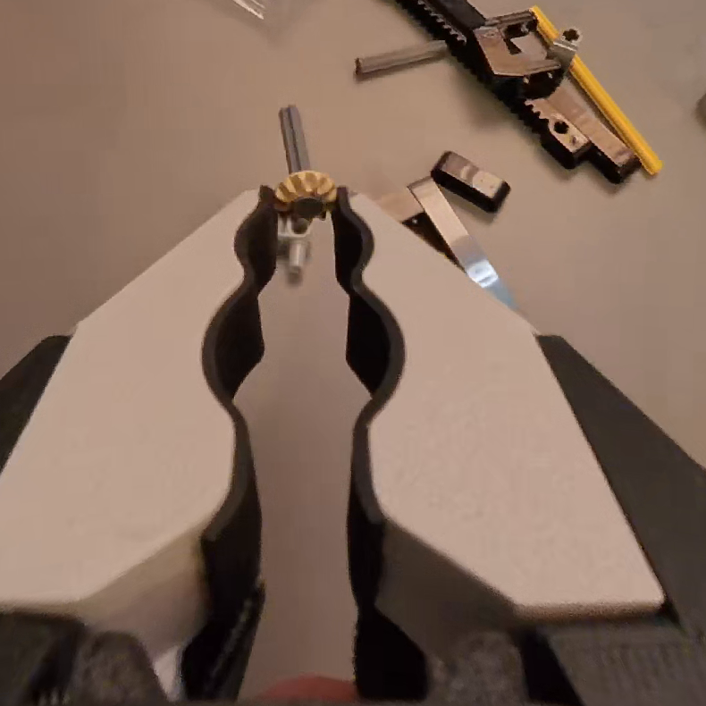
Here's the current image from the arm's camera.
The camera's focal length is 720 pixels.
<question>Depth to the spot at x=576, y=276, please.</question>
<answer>Looks like 0.213 meters.</answer>
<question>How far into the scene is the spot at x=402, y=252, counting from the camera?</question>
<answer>Looks like 0.111 meters.</answer>
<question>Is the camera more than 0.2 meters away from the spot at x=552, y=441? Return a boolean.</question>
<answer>false</answer>
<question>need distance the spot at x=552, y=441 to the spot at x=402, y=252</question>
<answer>About 0.040 meters.</answer>
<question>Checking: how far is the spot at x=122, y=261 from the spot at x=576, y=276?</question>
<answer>They're about 0.132 meters apart.</answer>
